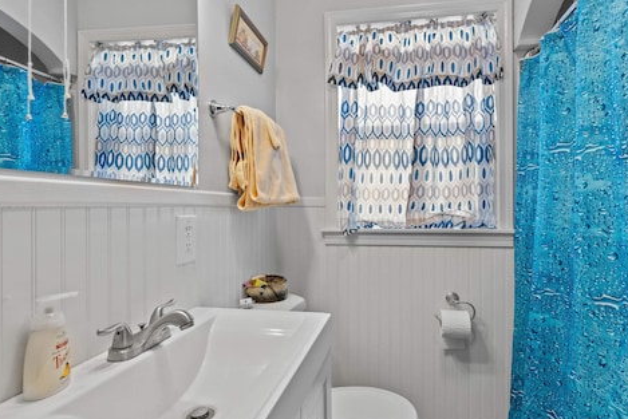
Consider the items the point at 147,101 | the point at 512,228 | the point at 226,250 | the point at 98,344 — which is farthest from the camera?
the point at 512,228

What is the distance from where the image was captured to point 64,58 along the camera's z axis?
0.80 meters

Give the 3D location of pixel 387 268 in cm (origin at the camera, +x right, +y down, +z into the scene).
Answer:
(37, 29, 176)

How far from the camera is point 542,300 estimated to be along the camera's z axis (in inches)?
46.2

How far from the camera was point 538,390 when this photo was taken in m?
1.21

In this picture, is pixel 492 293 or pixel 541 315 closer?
pixel 541 315

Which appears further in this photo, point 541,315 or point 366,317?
point 366,317

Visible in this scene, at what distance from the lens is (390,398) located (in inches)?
60.3

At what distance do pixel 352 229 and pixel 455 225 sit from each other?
1.63 feet

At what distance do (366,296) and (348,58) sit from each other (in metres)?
1.17

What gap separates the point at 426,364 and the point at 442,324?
0.27 metres

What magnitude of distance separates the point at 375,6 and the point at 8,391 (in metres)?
1.92

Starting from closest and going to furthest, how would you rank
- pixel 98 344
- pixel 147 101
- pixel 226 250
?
pixel 98 344, pixel 147 101, pixel 226 250

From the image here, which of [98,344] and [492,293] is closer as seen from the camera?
[98,344]

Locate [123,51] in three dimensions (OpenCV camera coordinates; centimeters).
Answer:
(-46, -39, 97)

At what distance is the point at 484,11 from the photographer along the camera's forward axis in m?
1.67

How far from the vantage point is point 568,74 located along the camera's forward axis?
108cm

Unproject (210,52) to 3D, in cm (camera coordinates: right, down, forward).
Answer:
(-35, -54, 132)

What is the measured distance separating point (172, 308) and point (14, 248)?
1.57 ft

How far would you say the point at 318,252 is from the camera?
1859 mm

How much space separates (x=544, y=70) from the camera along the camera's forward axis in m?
1.22

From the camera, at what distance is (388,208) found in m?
1.76

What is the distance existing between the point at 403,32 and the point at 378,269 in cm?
115
